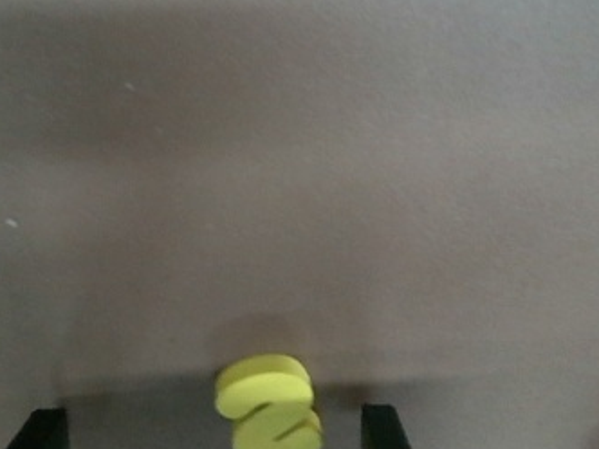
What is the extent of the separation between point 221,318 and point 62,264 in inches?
1.35

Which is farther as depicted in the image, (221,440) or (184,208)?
(221,440)

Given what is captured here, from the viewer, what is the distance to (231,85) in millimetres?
130

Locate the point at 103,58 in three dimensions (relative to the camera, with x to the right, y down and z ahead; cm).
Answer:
(-3.6, -3.1, 12.6)

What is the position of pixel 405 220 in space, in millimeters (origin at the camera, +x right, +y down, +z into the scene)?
(21, -1, 144)

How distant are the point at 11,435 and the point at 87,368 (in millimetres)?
24

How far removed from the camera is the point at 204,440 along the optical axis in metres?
0.158

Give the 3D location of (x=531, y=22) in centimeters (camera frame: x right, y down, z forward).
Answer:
(4.3, -3.8, 13.1)

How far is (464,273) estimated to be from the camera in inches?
5.87

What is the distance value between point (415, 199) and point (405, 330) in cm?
3.0

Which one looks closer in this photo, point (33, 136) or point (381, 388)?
point (33, 136)

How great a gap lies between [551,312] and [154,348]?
0.085 metres

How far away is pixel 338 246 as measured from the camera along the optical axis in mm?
144

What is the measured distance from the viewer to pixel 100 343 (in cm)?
14.7

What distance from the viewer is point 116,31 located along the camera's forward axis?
124mm

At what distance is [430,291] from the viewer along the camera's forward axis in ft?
0.492

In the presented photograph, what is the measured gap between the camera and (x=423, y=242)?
14.6 centimetres

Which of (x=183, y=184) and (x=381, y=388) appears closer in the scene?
(x=183, y=184)

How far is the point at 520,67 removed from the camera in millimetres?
134

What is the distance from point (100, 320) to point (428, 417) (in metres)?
0.076

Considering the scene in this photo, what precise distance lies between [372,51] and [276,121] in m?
0.022
